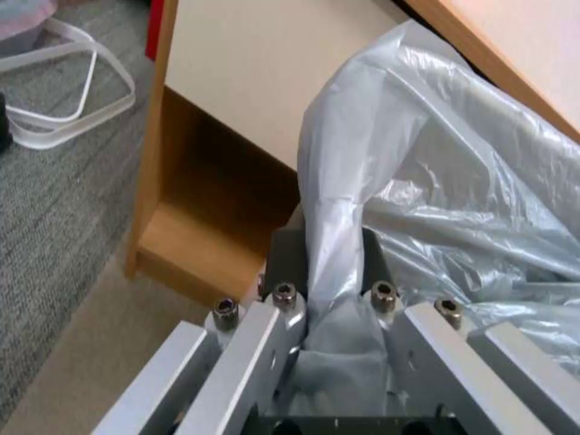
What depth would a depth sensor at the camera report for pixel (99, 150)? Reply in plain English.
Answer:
Depth: 54.5 cm.
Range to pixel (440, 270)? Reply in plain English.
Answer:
Roughly 14.6 cm.
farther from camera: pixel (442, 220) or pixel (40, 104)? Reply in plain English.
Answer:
The more distant is pixel (40, 104).
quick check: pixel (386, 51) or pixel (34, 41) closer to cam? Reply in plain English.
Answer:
Pixel (386, 51).
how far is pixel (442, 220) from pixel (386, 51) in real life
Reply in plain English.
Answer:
Roughly 6.8 cm in a straight line.
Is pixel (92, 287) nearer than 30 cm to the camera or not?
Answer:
no
